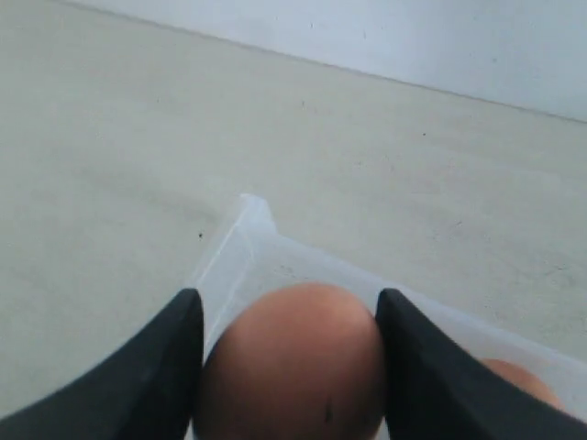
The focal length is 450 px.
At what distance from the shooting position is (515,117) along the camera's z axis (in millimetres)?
397

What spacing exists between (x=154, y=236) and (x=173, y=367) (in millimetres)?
319

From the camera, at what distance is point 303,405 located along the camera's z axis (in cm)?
8.8

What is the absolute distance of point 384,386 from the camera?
0.337ft

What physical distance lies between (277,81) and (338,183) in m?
0.139

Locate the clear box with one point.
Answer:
[243, 220]

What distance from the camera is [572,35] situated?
328mm

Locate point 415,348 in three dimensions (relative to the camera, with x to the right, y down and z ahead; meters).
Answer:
(0.024, 0.029, 0.089)

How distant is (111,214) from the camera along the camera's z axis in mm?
414

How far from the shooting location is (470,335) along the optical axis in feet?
1.042

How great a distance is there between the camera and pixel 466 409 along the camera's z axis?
6.8cm

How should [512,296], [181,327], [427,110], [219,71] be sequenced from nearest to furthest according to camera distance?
[181,327], [512,296], [427,110], [219,71]

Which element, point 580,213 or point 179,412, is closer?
point 179,412

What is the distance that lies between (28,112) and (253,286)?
0.334 meters

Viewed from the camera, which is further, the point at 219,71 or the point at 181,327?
the point at 219,71

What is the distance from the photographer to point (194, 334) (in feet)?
0.351

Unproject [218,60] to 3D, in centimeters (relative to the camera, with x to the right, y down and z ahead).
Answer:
(-7.9, -15.2, 48.9)

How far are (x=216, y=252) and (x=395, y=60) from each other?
23.8cm
